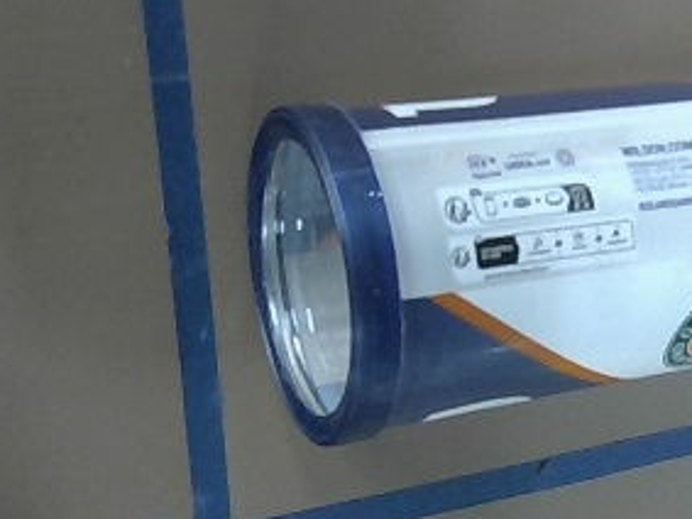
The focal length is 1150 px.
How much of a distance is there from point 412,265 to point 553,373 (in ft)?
0.153

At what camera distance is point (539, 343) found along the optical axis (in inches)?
9.67

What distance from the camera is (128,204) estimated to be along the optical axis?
11.30 inches

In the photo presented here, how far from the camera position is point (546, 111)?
26.1 cm

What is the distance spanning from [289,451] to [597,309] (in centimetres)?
10.2

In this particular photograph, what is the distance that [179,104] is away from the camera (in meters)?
0.289

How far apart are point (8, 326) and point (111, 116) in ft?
0.185

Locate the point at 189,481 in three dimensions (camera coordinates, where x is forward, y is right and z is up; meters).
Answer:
(0.300, -0.041, -0.058)

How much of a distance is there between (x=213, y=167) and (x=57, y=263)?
0.148 ft

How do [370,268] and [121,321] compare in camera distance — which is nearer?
[370,268]

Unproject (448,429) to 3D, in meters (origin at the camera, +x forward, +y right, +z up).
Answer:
(0.325, 0.029, -0.049)

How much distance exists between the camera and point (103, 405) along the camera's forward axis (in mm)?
290

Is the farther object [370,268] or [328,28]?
[328,28]

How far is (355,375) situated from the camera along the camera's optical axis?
23.4 cm

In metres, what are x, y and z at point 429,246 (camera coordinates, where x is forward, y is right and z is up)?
(0.232, 0.017, 0.003)

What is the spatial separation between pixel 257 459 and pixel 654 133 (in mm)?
133

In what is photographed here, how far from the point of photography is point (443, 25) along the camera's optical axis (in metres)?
0.310

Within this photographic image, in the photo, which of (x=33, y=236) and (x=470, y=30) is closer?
(x=33, y=236)

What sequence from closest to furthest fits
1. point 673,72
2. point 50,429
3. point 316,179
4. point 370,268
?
point 370,268 < point 316,179 < point 50,429 < point 673,72

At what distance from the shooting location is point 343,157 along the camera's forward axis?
0.236 meters

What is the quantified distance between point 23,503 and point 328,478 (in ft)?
0.263

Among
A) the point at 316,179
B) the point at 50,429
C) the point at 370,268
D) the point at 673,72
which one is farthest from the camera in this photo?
the point at 673,72

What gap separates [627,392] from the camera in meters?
0.344
